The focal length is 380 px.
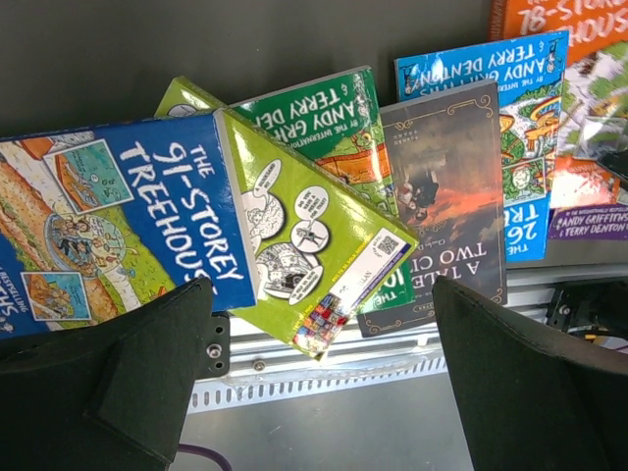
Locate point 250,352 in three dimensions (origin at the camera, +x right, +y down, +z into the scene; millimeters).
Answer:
(-67, 114, 374)

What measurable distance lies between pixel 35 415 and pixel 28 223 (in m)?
0.22

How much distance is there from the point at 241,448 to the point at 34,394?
1.387 feet

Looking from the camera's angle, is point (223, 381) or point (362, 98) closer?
point (362, 98)

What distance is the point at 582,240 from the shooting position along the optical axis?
1.530ft

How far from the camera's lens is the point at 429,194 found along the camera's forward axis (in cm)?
31.1

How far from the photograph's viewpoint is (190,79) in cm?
26.7

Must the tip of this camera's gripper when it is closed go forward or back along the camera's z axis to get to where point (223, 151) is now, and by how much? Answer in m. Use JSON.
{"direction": "forward", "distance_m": 0.074}

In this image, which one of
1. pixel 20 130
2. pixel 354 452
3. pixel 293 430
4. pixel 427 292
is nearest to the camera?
pixel 20 130

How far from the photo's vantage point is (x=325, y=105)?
0.25 m

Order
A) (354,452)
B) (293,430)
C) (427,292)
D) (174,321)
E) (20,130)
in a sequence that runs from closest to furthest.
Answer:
(174,321) → (20,130) → (427,292) → (293,430) → (354,452)

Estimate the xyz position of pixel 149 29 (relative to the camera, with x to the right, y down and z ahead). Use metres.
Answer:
(-0.111, -0.135, 0.248)

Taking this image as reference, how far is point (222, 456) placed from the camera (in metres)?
0.42

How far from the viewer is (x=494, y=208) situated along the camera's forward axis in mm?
317

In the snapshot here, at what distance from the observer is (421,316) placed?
1.218ft

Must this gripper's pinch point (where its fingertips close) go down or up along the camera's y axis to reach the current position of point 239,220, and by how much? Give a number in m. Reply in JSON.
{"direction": "up", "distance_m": 0.029}

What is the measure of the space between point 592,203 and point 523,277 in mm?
110

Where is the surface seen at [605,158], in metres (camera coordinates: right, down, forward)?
(0.273, -0.074, 0.361)

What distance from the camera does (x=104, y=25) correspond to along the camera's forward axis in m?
0.24

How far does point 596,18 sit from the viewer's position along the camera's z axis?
1.015 ft

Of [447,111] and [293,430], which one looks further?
[293,430]

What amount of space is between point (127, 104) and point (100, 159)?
6.3 centimetres

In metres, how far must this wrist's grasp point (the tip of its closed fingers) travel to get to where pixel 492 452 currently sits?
0.08

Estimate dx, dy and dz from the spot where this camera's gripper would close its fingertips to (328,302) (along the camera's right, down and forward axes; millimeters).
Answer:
(6, 33, 150)

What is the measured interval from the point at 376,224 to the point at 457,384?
159 mm

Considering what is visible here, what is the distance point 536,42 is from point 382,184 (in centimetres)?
15.7
